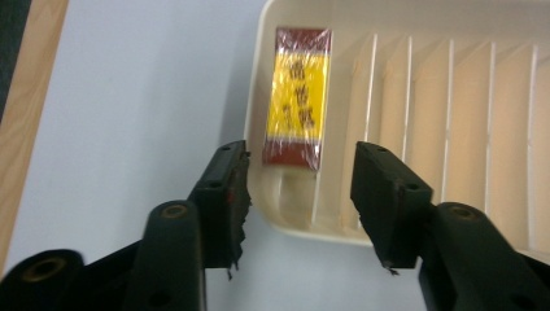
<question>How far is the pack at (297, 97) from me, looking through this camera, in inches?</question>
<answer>4.6 inches</answer>
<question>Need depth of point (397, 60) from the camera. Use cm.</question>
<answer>20.7 centimeters</answer>
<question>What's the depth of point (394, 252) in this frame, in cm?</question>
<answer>7.8 centimeters</answer>
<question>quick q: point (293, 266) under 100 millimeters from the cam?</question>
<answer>no</answer>
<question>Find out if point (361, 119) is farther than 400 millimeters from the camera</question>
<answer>no</answer>
